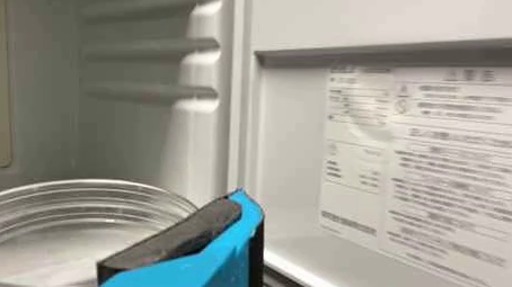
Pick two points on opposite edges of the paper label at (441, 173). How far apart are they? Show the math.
Real span ≈ 12.3 cm
Opposite edges: (435, 272), (448, 69)
Span in the image = √((448 - 435)² + (272 - 69)²) = 203 px
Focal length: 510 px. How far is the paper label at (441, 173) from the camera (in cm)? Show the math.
Depth = focal length · real span / span in the image = 510 · 12.3 / 203 = 30.9 cm
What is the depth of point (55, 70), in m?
0.671
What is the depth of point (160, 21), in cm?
56.1
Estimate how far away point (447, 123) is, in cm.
30.3
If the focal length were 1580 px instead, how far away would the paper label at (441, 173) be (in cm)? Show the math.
Depth = focal length · real span / span in the image = 1580 · 12.3 / 203 = 95.7 cm
